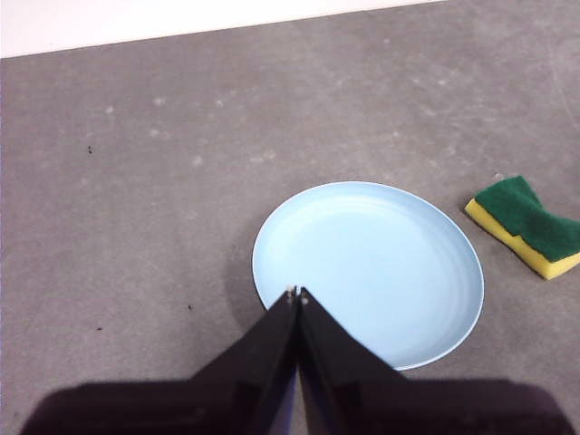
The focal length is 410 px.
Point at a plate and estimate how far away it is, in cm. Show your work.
Position in the image: (381, 257)
Edges: (268, 217), (478, 316)
Size in the image = √((478 − 268)² + (316 − 217)²) = 232 px
Real size ≈ 20.6 cm
Depth = focal length × real size / size in the image = 410 × 20.6 / 232 = 36.4 cm
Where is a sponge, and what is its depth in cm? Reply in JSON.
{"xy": [508, 208], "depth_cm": 41.6}
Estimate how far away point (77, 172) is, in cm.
47.4
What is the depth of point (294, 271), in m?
0.388
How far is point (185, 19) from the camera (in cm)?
70.3
